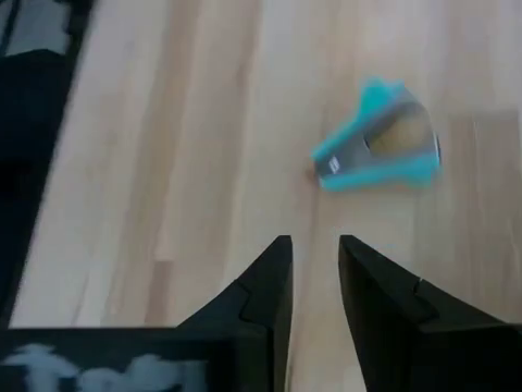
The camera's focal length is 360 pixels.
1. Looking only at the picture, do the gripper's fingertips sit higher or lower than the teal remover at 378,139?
lower
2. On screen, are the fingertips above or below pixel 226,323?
above
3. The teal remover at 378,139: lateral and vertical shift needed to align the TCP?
right by 1.3 in and up by 0.8 in
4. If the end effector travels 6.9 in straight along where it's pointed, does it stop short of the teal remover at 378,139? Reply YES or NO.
NO
